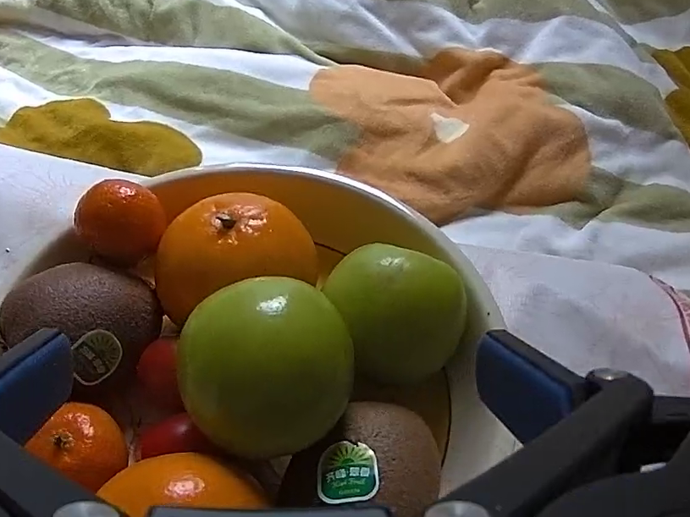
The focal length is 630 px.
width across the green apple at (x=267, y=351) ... 5.3 centimeters
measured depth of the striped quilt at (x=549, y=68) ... 62.2 centimeters
